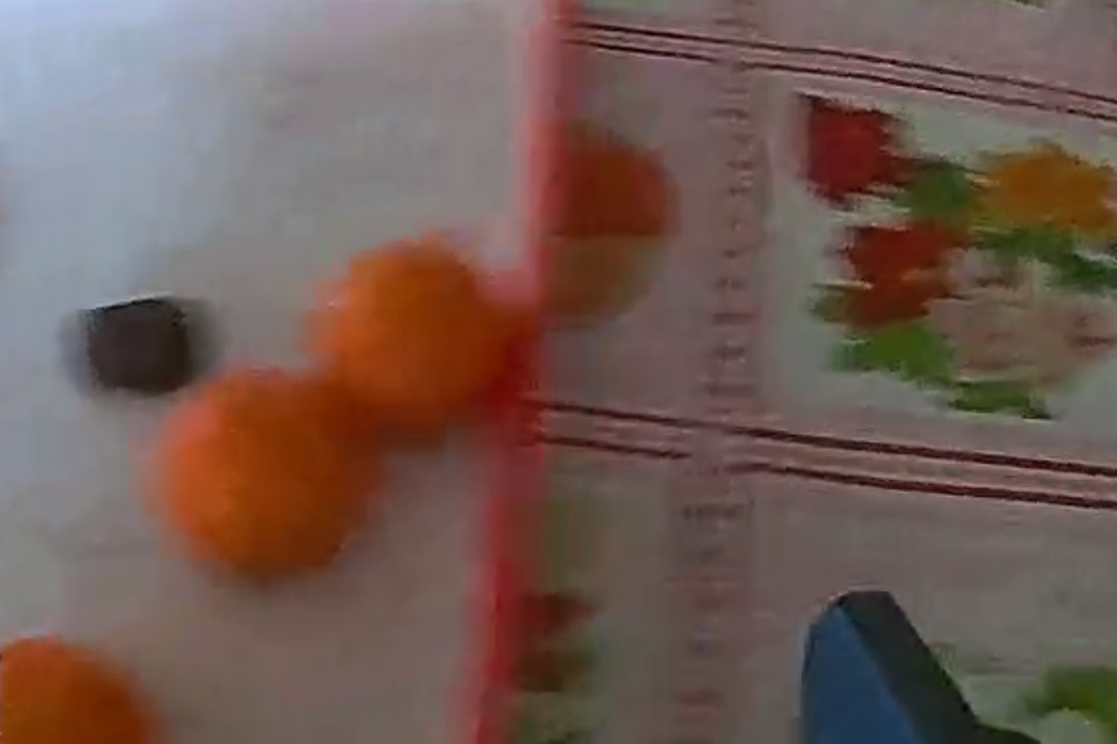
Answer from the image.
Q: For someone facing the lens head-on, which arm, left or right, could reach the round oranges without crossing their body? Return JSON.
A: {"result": "right"}
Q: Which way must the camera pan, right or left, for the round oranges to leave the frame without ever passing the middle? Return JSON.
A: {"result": "right"}
